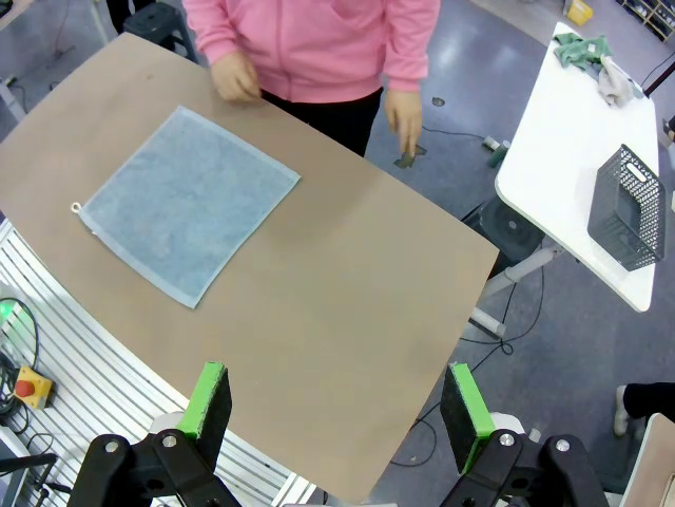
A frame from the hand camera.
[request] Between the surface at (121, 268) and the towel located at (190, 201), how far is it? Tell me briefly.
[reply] 0.19 m or so.
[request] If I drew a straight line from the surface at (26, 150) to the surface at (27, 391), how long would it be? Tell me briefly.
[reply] Just about 0.58 m.
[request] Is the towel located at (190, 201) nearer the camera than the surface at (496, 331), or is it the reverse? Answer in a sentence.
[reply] I'd say the towel located at (190, 201).
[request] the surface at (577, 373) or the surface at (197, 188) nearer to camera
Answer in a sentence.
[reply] That would be the surface at (197, 188).
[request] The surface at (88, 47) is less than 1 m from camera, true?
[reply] No
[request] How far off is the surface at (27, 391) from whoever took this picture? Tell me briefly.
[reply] Roughly 0.57 m.
